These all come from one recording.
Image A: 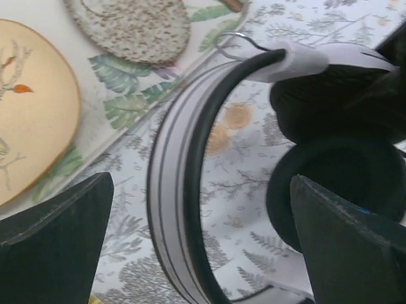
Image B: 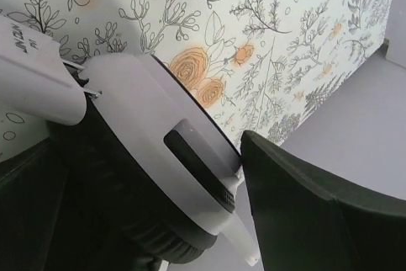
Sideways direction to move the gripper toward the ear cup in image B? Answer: left
